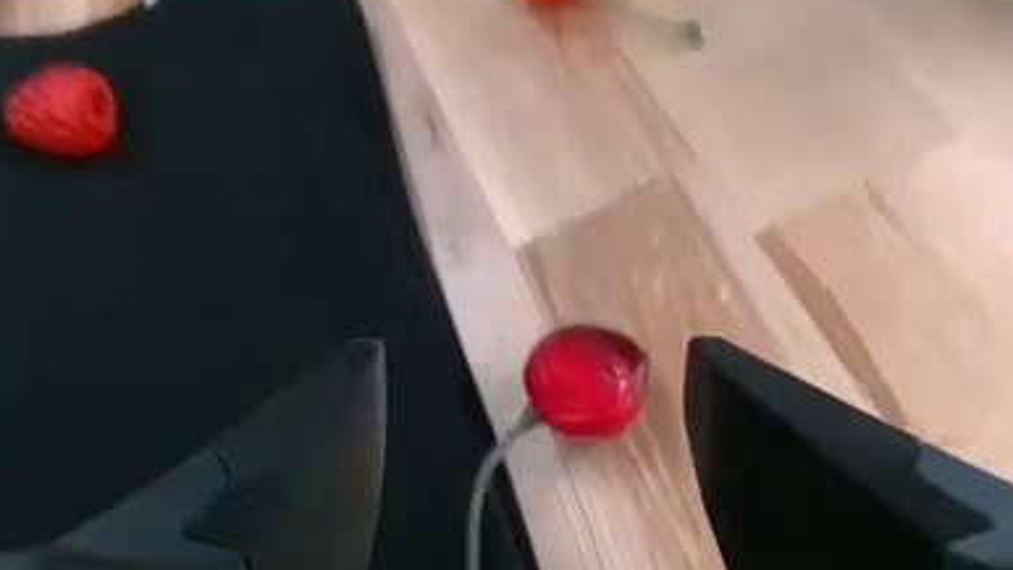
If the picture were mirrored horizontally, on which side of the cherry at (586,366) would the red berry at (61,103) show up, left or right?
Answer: Right
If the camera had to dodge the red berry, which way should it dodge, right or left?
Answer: Right
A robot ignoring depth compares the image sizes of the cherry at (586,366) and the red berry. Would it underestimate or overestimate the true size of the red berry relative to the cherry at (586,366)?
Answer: Underestimate
